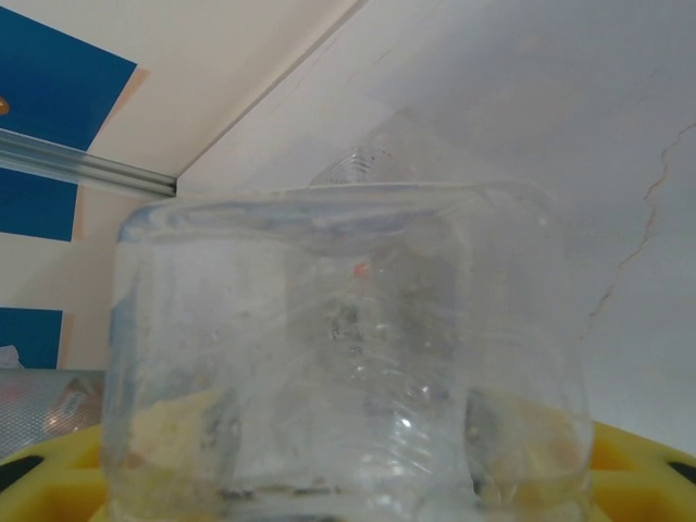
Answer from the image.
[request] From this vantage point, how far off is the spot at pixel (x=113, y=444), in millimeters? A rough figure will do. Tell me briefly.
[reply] Maybe 72 millimetres.
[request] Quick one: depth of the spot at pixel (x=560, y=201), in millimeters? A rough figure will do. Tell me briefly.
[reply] 238 millimetres.
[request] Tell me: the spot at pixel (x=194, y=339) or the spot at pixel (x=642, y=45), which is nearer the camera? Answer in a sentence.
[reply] The spot at pixel (x=194, y=339) is nearer.
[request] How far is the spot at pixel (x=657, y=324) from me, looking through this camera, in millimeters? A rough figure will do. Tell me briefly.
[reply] 197 millimetres from the camera.
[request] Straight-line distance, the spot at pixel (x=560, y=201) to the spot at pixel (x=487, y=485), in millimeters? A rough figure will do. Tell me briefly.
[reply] Around 199 millimetres, point to point.
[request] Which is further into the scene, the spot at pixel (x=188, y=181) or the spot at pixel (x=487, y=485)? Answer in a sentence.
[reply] That's the spot at pixel (x=188, y=181).
